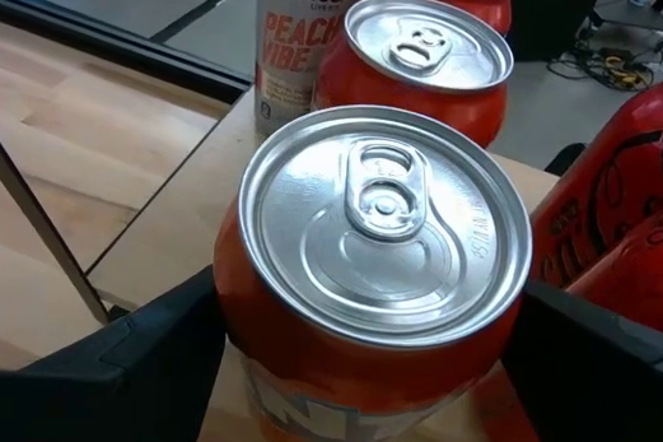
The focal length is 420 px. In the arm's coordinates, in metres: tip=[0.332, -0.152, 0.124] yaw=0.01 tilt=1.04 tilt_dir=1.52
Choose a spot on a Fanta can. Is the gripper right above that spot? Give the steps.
Fanta can: pixel (368, 283)
Going straight down, the gripper lands at: (369, 286)
Error right in the image ~ -0.007 m
Error up in the image ~ -0.019 m
Image right, in the arm's axes = (cos(yaw), sin(yaw)) = (cos(0.01), sin(0.01)) = (1.000, 0.010)
Image up, in the arm's axes = (-sin(yaw), cos(yaw)) = (-0.010, 1.000)
Move = error right * image right + error up * image up = -0.007 * (1.000, 0.010) + (-0.019) * (-0.010, 1.000) = (-0.007, -0.019) m
Target = tip + move = (0.332, -0.152) + (-0.007, -0.019) = (0.325, -0.171) m
Length of the move = sqrt((-0.007)**2 + (-0.019)**2) = 0.02025 m
Lined up (within 0.02 m)? 0.02025 >= 0.02, so no
